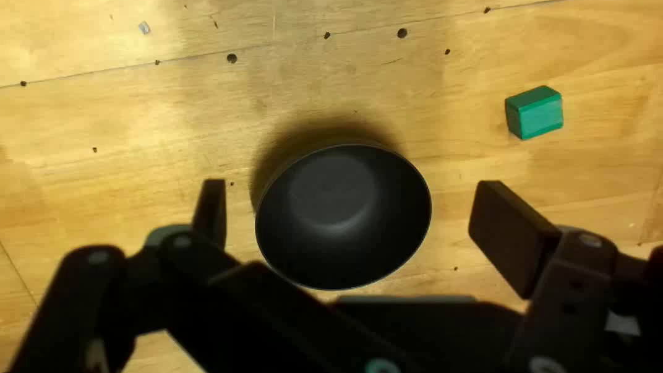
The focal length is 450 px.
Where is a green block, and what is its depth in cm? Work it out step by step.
Location: (534, 112)
Edges: (527, 91), (543, 134)
Span in pixels = sqrt((543 - 527)**2 + (134 - 91)**2) = 46 px
True span ~ 4.4 cm
Distance = focal length * true span / span in pixels = 450 * 4.4 / 46 = 43.0 cm
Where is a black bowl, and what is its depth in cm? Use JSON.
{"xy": [342, 217], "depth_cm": 49.9}
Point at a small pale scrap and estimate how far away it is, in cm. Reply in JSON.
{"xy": [144, 28], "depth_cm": 40.5}
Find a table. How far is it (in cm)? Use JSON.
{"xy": [75, 210], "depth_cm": 48.4}
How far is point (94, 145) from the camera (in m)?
0.453
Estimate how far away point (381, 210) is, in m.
0.493
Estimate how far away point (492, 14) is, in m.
0.409
